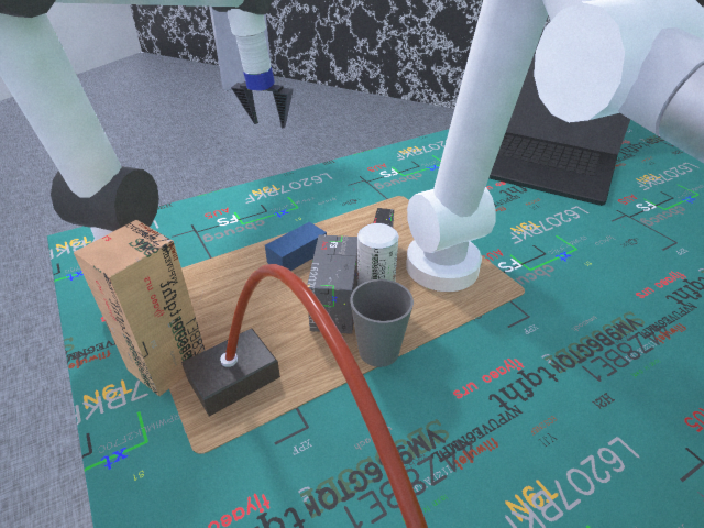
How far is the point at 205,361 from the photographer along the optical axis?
58.7cm

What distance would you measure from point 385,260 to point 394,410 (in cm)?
18.6

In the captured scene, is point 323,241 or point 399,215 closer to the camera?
point 323,241

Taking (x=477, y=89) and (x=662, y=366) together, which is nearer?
(x=477, y=89)

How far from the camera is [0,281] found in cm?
198.3

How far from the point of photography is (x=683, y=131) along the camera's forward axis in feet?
1.11

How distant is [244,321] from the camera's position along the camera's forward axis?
68.8 cm

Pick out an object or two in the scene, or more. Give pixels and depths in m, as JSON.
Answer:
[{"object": "cup", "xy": [381, 307], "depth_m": 0.636}, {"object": "block", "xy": [294, 246], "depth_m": 0.763}, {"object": "box", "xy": [143, 301], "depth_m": 0.512}]

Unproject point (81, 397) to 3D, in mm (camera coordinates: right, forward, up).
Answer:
(-331, 591, -164)

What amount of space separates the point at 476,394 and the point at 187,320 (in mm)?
363

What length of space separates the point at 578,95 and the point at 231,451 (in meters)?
0.49

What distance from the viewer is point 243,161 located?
9.173 feet

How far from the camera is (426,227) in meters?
0.69

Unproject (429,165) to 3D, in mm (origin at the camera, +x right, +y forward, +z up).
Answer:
(169, 1053, 215)

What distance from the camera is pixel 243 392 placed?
581mm

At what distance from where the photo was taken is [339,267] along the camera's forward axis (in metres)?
0.65

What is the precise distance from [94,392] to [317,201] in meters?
0.51

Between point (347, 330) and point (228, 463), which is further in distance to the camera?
point (347, 330)
